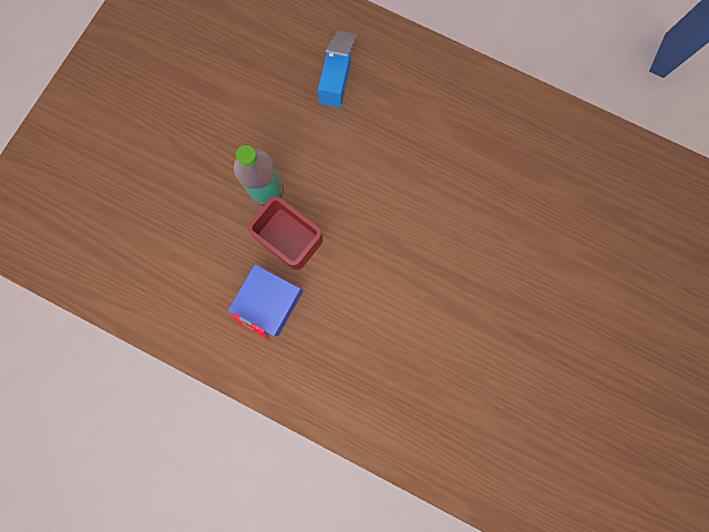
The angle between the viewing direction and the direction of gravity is 9 degrees.
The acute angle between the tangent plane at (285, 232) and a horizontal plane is 0 degrees.
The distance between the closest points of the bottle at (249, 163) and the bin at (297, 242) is 7 mm.
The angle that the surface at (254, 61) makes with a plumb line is 90 degrees.
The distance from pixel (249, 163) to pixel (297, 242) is 191 mm.
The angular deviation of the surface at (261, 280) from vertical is 90 degrees.
